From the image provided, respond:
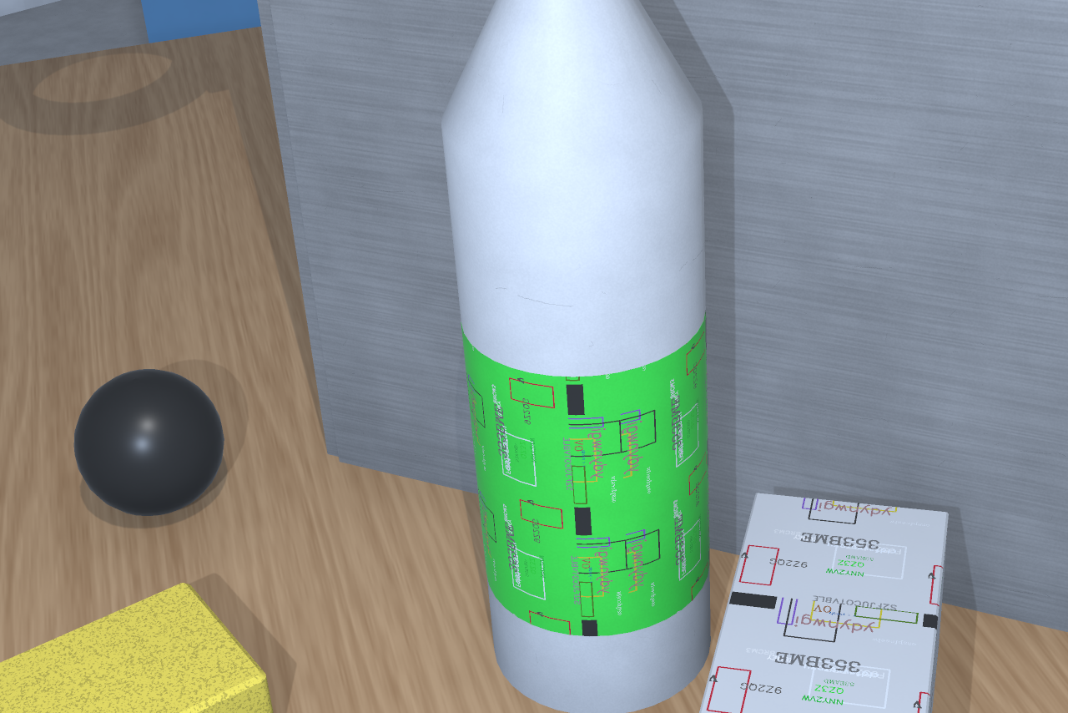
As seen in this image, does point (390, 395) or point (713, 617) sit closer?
point (713, 617)

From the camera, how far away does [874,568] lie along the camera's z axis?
24.84 inches

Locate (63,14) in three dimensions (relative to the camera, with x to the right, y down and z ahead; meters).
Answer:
(-1.046, -0.760, 3.879)

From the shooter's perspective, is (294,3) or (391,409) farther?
(391,409)

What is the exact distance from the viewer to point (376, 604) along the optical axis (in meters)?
0.738

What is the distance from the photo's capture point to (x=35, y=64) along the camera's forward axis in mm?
1293

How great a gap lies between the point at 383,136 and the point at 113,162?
470 millimetres

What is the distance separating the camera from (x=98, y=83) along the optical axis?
1254 mm

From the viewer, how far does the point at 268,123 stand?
3.850 ft

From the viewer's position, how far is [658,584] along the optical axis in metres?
0.646

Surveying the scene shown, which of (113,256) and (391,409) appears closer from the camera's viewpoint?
(391,409)

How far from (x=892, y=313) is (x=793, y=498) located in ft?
0.263

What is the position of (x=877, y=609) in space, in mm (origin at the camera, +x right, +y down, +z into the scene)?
(120, 89, 612)

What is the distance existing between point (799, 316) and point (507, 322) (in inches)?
5.54

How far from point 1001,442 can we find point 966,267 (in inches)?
2.95

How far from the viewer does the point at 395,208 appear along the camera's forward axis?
0.735 m

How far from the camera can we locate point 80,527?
798 mm
